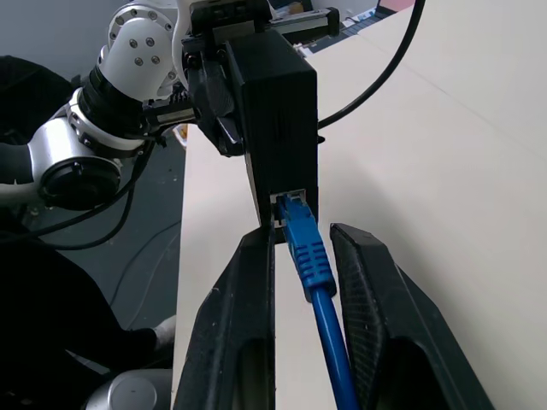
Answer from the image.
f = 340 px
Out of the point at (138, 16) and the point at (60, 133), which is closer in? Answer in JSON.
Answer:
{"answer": "point at (138, 16)"}
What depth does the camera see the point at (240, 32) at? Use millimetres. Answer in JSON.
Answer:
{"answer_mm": 141}
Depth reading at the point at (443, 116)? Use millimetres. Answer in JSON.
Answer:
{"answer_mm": 382}
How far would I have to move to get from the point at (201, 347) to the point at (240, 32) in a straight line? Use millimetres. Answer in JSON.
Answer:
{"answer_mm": 128}
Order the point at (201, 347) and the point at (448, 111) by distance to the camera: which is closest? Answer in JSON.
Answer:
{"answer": "point at (201, 347)"}
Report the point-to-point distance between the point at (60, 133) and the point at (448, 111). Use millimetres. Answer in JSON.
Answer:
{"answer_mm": 392}
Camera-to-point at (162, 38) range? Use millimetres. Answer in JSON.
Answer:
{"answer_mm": 215}
